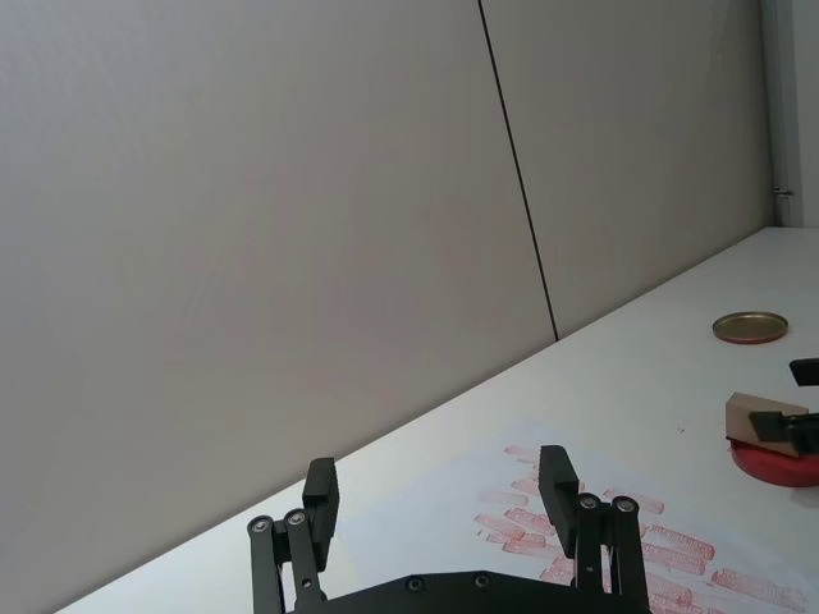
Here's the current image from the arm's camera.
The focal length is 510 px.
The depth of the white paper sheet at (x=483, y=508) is 39 centimeters.
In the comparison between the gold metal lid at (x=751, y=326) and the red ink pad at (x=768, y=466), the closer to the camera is the red ink pad.
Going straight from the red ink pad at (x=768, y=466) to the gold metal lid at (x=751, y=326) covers 23 centimeters.
